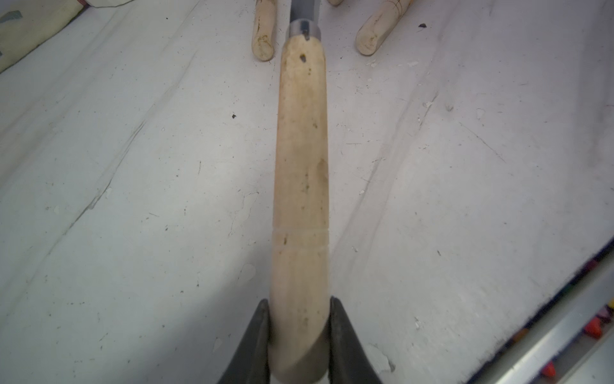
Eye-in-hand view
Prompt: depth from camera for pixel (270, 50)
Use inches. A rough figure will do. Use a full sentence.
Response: Measured from the camera, pixel (270, 50) is 9 in away.

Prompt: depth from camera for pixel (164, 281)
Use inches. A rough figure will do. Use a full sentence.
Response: Measured from the camera, pixel (164, 281) is 7 in away.

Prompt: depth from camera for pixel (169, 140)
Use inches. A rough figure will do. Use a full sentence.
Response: Measured from the camera, pixel (169, 140) is 9 in away.

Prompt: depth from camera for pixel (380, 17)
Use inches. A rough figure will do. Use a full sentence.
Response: Measured from the camera, pixel (380, 17) is 8 in away.

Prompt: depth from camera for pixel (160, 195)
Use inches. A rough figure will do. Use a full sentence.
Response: Measured from the camera, pixel (160, 195) is 8 in away.

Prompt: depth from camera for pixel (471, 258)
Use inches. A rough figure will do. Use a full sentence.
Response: Measured from the camera, pixel (471, 258) is 6 in away.

